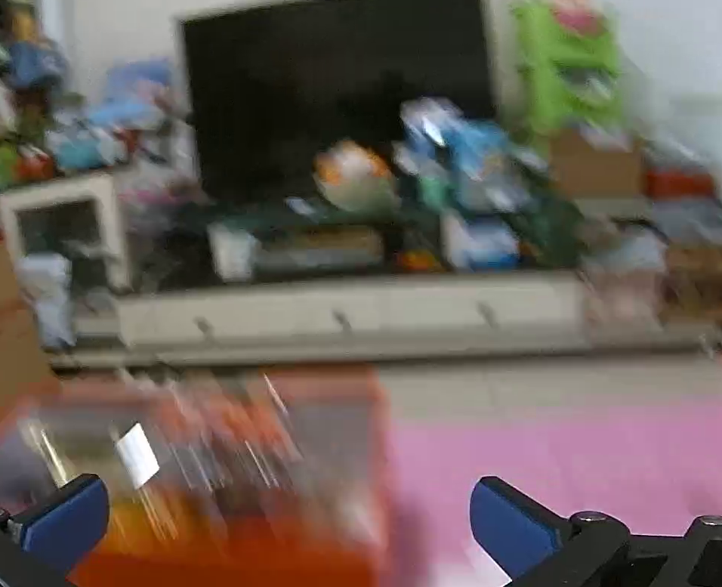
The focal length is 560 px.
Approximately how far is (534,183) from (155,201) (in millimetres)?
1173

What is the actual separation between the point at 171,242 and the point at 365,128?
0.703 m

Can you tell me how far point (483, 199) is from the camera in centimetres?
151.7

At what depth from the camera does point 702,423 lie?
1.528 feet

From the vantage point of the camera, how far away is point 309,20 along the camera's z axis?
1624 mm

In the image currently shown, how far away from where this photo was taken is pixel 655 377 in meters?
1.413

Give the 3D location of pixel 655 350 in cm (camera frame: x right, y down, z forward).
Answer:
(89.9, 15.0, 154.0)

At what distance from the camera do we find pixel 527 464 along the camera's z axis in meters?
0.437

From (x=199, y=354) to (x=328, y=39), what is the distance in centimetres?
104.5

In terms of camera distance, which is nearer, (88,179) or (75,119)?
(88,179)

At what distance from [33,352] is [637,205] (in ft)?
6.084

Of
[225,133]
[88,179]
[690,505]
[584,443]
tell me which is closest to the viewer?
[690,505]

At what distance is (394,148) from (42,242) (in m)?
1.212

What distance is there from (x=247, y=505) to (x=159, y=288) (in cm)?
146.0

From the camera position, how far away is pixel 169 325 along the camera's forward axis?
5.193 ft

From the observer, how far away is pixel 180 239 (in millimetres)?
1696

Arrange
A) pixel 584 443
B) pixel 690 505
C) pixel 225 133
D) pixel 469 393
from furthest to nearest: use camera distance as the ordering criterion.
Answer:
pixel 225 133 → pixel 469 393 → pixel 584 443 → pixel 690 505

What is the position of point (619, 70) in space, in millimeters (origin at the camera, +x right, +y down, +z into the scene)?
(882, -762, 1658)

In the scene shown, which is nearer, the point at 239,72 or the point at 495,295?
the point at 495,295

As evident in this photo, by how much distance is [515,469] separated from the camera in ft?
1.416

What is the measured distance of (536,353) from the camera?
1576 millimetres

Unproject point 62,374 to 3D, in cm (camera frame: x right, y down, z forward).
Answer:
(-97.7, 25.1, 165.4)

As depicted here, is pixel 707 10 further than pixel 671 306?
Yes
